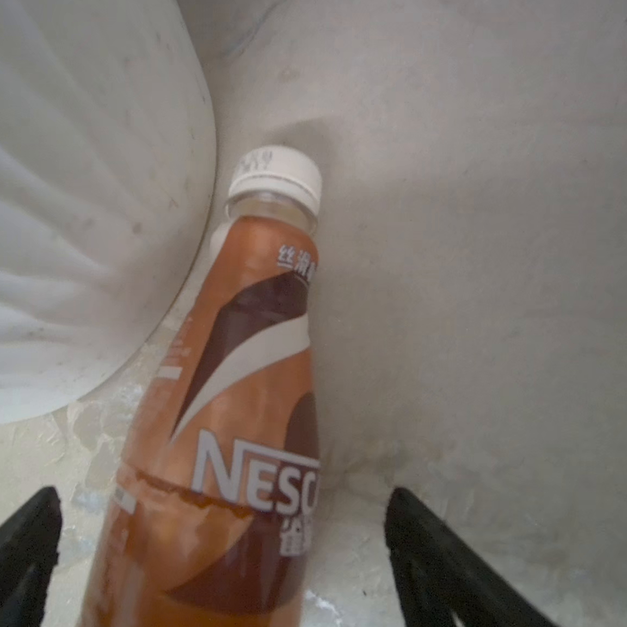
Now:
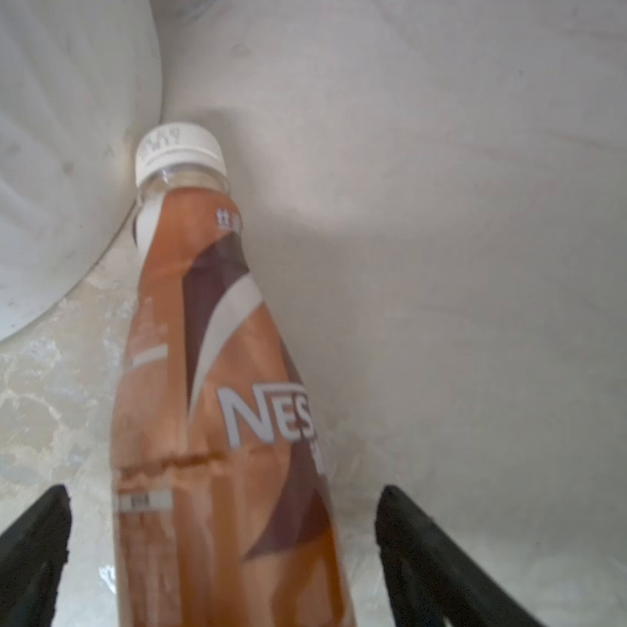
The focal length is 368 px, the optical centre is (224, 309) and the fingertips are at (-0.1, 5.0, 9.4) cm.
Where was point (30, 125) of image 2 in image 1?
[101, 200]
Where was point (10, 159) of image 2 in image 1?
[86, 233]
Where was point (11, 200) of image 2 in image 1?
[91, 268]
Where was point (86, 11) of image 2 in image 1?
[139, 84]
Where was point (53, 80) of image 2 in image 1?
[116, 154]
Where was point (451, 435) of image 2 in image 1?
[592, 462]
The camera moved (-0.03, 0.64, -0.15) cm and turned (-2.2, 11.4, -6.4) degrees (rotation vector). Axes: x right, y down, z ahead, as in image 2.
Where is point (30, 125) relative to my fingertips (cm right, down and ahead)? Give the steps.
In image 1: (101, 200)
Lens distortion: small, but non-square pixels can throw off triangulation
Estimated depth: about 8.3 cm
Right of the camera: about -4.4 cm
Down from the camera: about -3.9 cm
Offset = (right, down, depth) - fingertips = (-4.4, -3.9, 8.3) - (-0.1, 5.0, 9.4) = (-4.3, -8.9, -1.1) cm
Would closing now pinch that exact spot? no
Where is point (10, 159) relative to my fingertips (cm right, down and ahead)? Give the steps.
In image 1: (86, 233)
Lens distortion: small, but non-square pixels can throw off triangulation
Estimated depth: about 8.3 cm
Right of the camera: about -4.8 cm
Down from the camera: about -3.2 cm
Offset = (right, down, depth) - fingertips = (-4.8, -3.2, 8.3) - (-0.1, 5.0, 9.4) = (-4.7, -8.2, -1.1) cm
Would closing now pinch that exact spot? no
